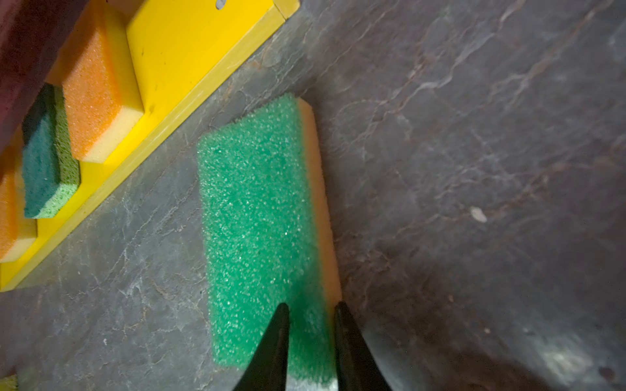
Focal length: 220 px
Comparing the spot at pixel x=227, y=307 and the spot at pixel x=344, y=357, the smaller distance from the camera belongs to the spot at pixel x=344, y=357.
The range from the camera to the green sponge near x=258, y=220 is 10.4 centimeters.
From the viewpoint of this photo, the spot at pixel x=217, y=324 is 11.2 centimeters away.
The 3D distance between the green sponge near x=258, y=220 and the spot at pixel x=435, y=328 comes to 8.6 centimeters.
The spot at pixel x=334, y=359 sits 8.3 centimeters from the camera.
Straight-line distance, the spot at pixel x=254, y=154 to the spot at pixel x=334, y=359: 8.9 centimeters.
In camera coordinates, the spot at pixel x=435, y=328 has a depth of 8.8 centimeters.
